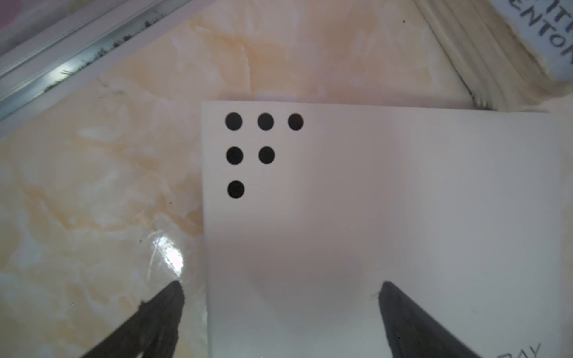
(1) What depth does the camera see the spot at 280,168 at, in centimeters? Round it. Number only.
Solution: 10
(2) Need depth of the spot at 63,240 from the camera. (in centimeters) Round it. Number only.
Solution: 10
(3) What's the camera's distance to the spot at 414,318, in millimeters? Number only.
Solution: 70
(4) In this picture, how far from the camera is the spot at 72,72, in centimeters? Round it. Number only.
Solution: 11
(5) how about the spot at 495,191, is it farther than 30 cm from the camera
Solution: No
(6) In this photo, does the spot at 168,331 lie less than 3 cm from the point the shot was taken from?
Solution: No
